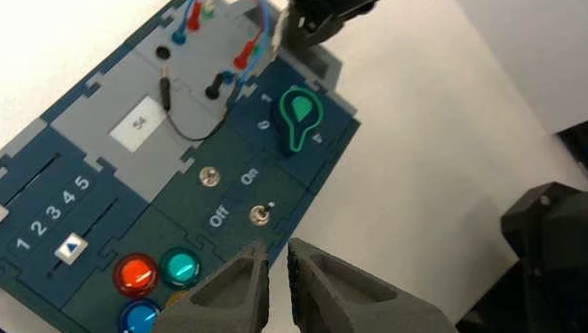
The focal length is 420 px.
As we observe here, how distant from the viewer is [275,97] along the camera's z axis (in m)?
0.406

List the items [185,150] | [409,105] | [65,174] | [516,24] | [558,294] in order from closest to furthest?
[65,174]
[185,150]
[558,294]
[409,105]
[516,24]

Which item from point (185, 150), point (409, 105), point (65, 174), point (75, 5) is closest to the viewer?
point (65, 174)

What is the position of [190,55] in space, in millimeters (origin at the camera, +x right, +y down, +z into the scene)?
(-96, -102, 382)

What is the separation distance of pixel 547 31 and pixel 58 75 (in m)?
0.655

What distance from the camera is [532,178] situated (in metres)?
0.643

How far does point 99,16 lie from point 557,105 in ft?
2.193

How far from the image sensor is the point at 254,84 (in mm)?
401

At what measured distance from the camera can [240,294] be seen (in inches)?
3.63

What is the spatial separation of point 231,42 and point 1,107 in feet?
0.699

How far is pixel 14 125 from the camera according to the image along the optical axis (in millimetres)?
331

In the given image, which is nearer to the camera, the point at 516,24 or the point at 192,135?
the point at 192,135

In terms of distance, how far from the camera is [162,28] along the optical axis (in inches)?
14.89

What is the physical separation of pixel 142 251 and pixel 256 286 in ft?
0.785

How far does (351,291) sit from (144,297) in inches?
9.73

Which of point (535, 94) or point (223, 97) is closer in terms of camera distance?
point (223, 97)

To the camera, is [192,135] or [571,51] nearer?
[192,135]

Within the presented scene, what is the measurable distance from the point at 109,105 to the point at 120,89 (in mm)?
18

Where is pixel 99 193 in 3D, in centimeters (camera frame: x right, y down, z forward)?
(-15.0, 2.1, 30.8)

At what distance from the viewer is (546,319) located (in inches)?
17.48

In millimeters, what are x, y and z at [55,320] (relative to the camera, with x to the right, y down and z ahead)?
(-165, 107, 267)

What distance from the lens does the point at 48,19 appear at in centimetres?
37.9

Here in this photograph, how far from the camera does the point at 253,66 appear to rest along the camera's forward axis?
0.407m
